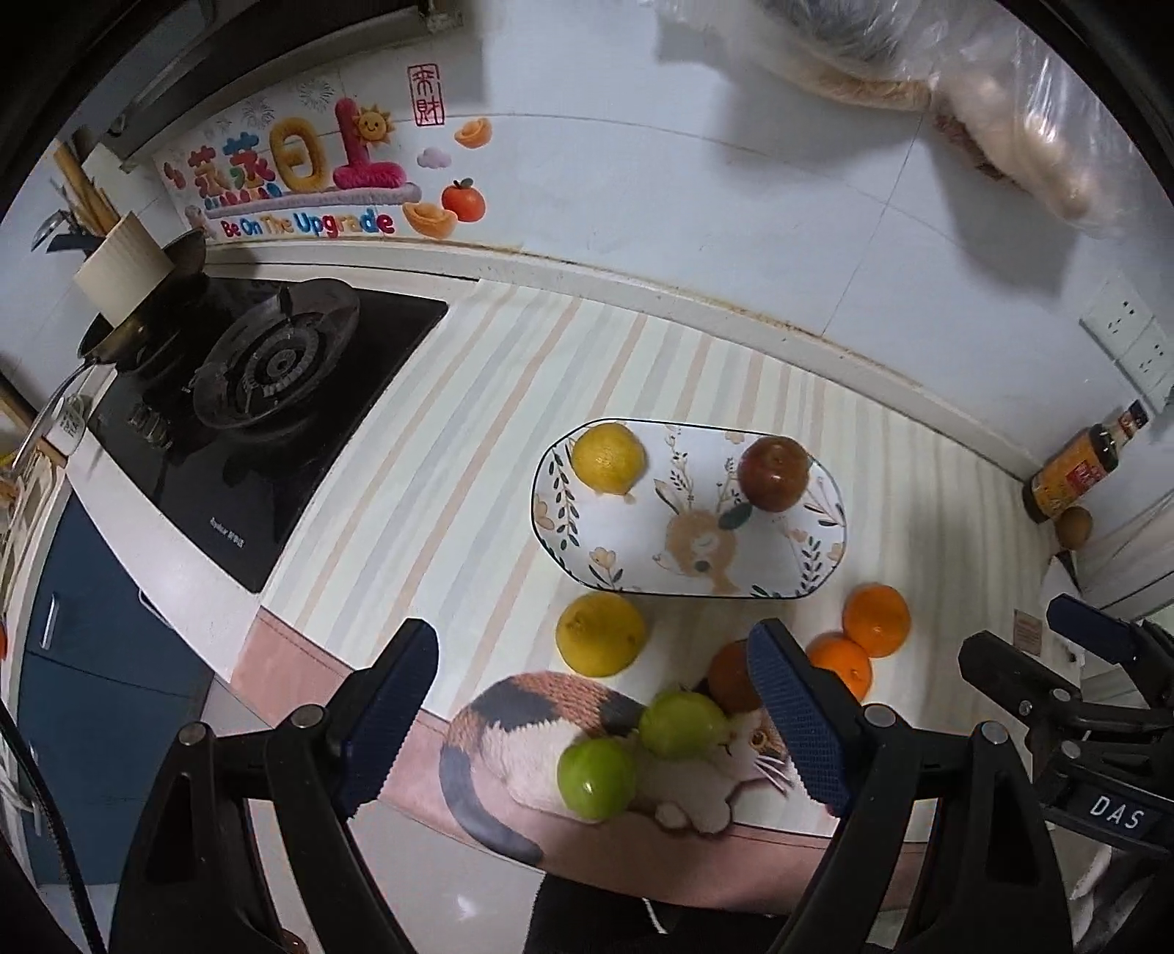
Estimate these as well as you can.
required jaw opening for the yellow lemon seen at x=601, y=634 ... 0.06 m
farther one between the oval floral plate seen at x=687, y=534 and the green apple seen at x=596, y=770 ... the oval floral plate
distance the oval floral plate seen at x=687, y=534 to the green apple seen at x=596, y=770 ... 0.20 m
